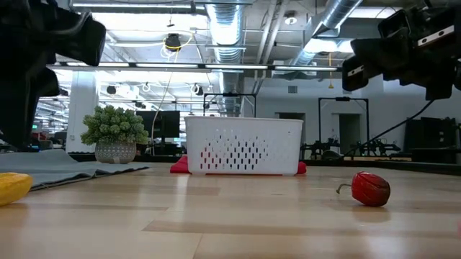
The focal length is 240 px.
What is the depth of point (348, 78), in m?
0.456
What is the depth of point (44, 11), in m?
0.227
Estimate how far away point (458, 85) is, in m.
0.413
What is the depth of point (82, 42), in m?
0.241
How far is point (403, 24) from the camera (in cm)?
38.0
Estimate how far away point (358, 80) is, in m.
0.443
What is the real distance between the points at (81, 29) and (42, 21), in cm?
3.1
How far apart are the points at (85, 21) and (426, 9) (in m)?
0.470
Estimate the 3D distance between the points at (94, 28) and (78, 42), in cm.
2.2
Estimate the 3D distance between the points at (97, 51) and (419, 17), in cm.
45.8
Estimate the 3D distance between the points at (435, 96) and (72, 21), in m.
0.558
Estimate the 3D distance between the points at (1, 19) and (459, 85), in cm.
62.5
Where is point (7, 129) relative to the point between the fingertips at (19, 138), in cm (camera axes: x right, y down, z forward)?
0.3, -0.8, -1.4
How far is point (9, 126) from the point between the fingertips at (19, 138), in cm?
1.8
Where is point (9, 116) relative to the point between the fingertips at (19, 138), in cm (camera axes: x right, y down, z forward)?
0.5, -2.0, -1.4
